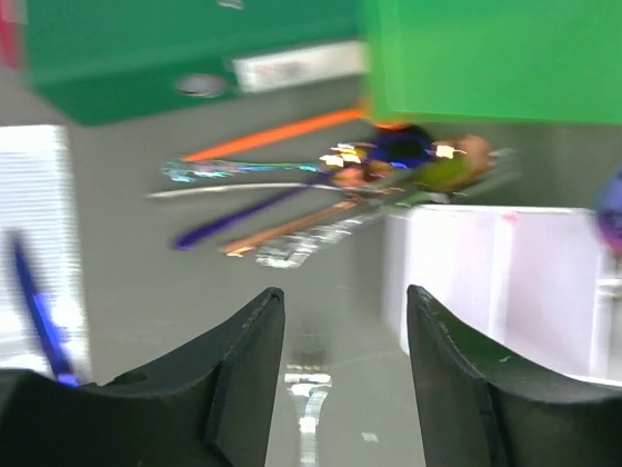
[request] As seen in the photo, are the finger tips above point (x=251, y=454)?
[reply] Yes.
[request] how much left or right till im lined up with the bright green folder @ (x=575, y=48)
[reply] 13.7 cm to the right.
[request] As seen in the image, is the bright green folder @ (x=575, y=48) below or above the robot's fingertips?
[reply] Above.
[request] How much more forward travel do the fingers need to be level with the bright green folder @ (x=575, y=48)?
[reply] 17.1 cm.
